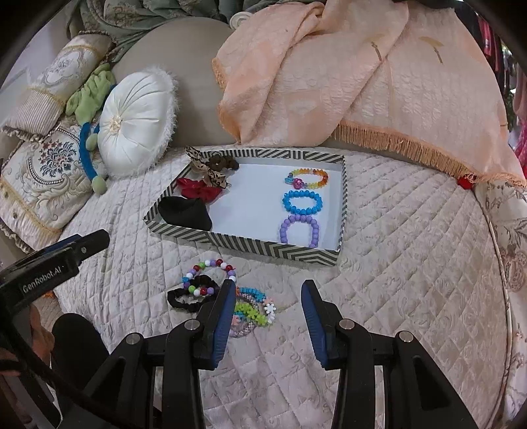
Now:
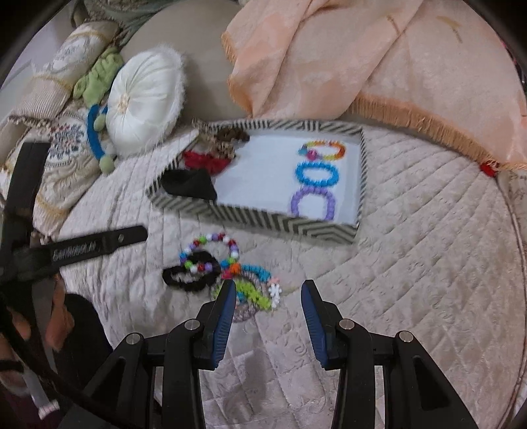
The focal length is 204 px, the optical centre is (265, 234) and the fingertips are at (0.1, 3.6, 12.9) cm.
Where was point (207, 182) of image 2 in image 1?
[202, 211]
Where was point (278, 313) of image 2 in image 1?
[273, 328]
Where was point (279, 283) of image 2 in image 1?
[273, 302]
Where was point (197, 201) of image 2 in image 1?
[195, 231]
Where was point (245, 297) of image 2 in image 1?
[244, 316]
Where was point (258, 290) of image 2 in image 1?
[255, 309]
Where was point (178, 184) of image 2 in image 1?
[175, 212]
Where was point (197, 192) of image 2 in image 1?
[194, 222]
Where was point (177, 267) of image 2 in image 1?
[180, 290]
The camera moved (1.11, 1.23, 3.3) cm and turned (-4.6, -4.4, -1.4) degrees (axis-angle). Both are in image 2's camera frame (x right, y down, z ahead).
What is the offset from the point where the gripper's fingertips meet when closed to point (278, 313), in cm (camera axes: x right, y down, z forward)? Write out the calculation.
Match in image 1: (273, 328)
Lens distortion: small
With the camera's turn undone = (273, 328) rotated by (4.6, 4.4, 1.4) degrees = (286, 310)
Disparity in x = 286 − 278 = 8 px, too small to triangulate
Depth by eye ≈ 18.4 cm
Right of the camera ≈ 1.3 cm
Down from the camera ≈ 7.6 cm
From the fingertips = (right, down, depth) − fingertips = (1.3, 7.6, 18.4) − (0.1, 3.6, 12.9) = (1.2, 4.0, 5.5) cm
Between the fingers? no
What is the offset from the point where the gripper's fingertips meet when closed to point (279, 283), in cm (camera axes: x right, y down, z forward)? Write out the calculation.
Match in image 1: (273, 302)
Lens distortion: small
With the camera's turn undone = (273, 302) rotated by (4.6, 4.4, 1.4) degrees = (287, 285)
Disparity in x = 287 − 279 = 8 px, too small to triangulate
Depth by eye ≈ 20.0 cm
Right of the camera = (x − centre x) × depth ÷ focal length = (279 − 265) × 20.0 ÷ 204 = 1.4 cm
Down from the camera = (y − centre y) × depth ÷ focal length = (283 − 234) × 20.0 ÷ 204 = 4.8 cm
From the fingertips = (right, down, depth) − fingertips = (1.4, 4.8, 20.0) − (0.1, 3.6, 12.9) = (1.3, 1.2, 7.1) cm
Between the fingers? no
